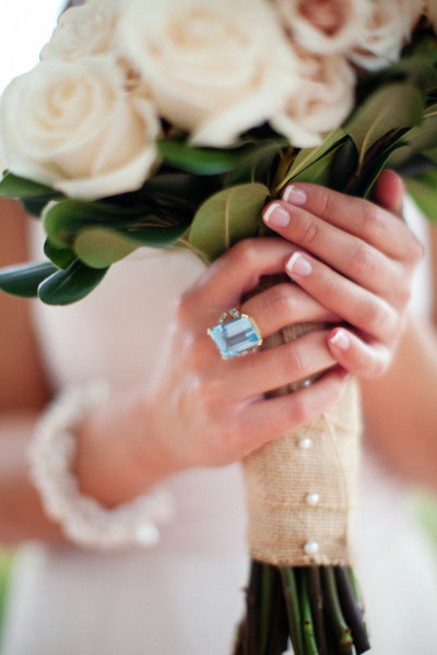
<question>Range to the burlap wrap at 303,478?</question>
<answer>Around 9.8 inches</answer>
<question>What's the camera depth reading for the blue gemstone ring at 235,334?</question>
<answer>Around 8.8 inches</answer>
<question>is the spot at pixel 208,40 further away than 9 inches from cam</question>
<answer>No</answer>
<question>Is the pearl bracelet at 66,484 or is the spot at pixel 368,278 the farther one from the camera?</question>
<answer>The pearl bracelet at 66,484</answer>
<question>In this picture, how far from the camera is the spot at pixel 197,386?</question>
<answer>Around 9.9 inches</answer>
